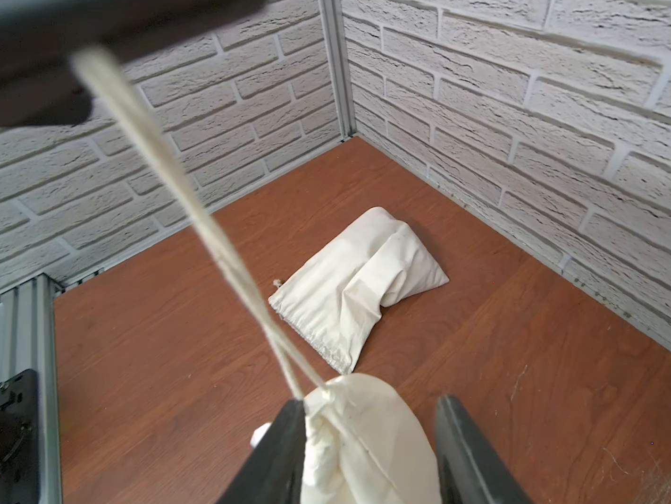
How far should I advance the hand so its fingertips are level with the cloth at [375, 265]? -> In the gripper's forward direction, the gap from the tips to the cloth at [375, 265] measures 33.9 cm.
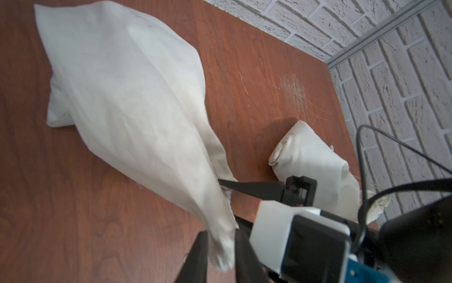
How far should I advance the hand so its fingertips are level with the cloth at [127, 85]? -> In the gripper's forward direction, the gap from the tips to the cloth at [127, 85] measures 6.2 cm.
